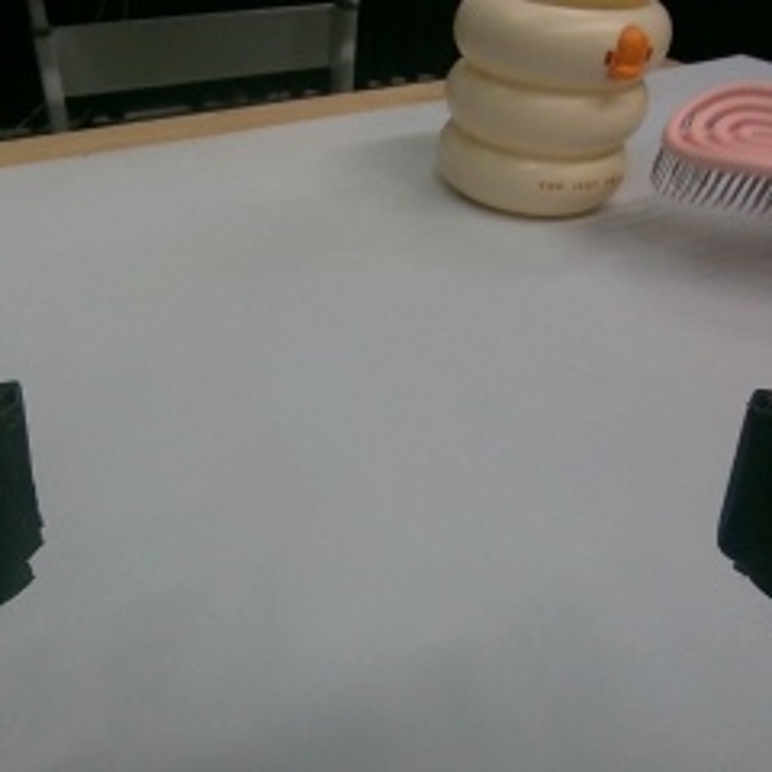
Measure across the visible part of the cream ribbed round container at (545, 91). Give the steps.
Real size ≈ 9.6 cm
Edges: (450, 90), (644, 115)
Size in pixels = sqrt((644 - 450)^2 + (115 - 90)^2) = 196 px
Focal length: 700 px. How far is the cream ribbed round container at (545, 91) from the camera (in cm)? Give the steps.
Depth = focal length * real size / size in pixels = 700 * 9.6 / 196 = 34.3 cm
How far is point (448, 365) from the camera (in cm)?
27.0
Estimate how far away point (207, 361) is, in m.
0.267
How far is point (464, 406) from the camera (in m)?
0.251
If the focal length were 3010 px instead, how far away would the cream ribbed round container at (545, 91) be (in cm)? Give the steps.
Depth = focal length * real size / size in pixels = 3010 * 9.6 / 196 = 147.4 cm
